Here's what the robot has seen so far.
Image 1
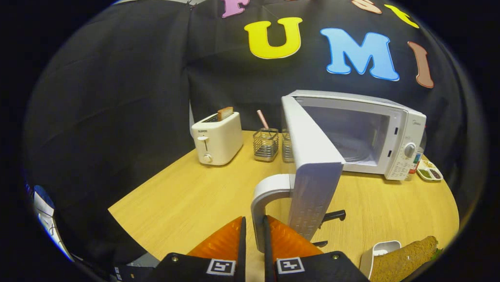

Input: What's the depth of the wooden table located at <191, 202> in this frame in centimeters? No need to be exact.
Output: 39 cm
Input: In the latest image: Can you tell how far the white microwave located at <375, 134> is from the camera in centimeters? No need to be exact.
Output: 38 cm
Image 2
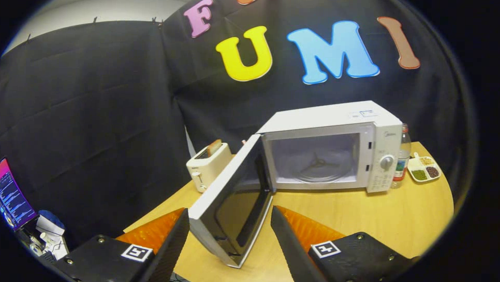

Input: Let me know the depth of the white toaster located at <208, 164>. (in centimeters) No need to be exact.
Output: 61 cm
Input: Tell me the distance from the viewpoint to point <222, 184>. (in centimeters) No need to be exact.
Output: 27 cm
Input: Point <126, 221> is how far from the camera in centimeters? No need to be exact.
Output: 71 cm
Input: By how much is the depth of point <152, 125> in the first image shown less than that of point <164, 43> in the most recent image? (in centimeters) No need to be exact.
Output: 18 cm
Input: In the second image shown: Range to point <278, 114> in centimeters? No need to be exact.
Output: 69 cm
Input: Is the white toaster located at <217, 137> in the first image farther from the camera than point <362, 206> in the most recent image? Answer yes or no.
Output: Yes
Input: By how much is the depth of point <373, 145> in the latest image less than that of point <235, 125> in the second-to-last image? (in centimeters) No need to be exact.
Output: 27 cm
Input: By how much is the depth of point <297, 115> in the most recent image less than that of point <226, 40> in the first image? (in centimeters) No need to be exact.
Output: 17 cm
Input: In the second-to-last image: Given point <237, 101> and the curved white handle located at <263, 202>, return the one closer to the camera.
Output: The curved white handle located at <263, 202>
